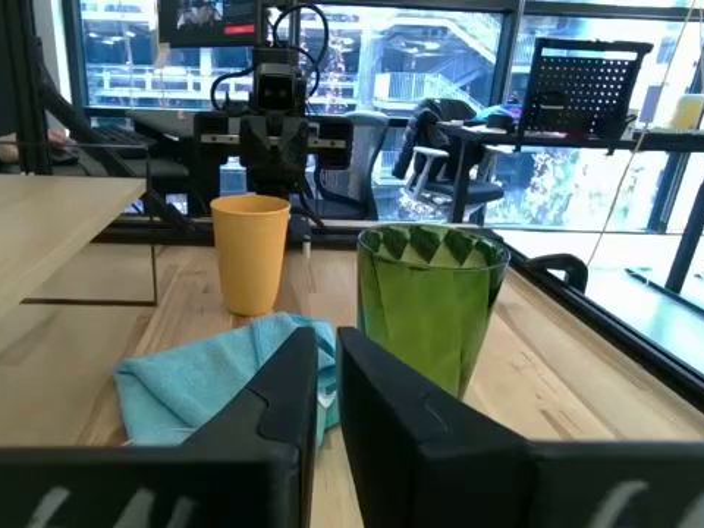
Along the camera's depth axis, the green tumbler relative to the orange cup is closer.
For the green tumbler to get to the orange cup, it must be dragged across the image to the left.
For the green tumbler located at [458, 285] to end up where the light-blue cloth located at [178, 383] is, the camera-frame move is 18.7 cm to the left, 8.4 cm down and 10.9 cm forward.
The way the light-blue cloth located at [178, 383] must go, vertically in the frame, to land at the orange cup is up.
